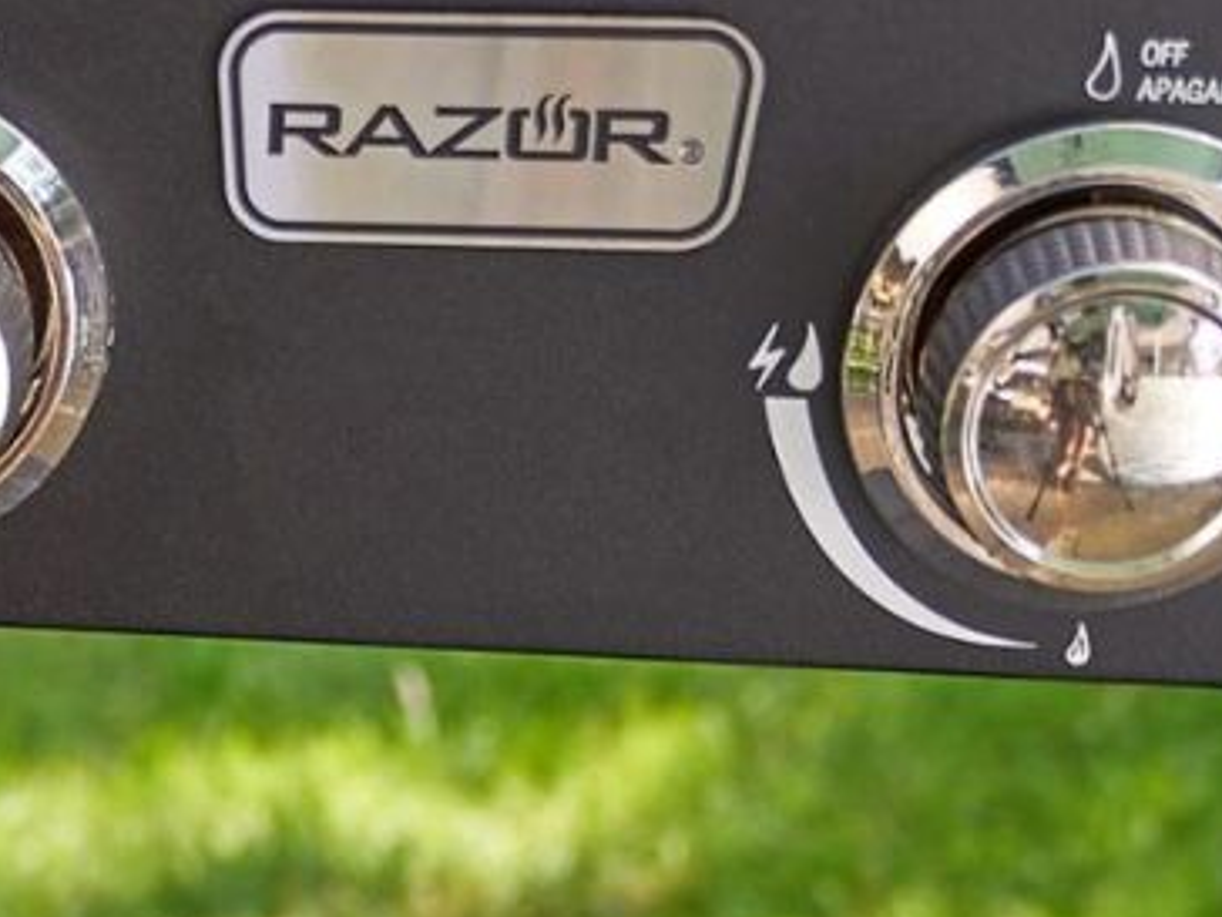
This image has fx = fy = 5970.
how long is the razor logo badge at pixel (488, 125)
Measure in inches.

4.0 in

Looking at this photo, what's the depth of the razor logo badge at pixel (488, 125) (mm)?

1151 mm

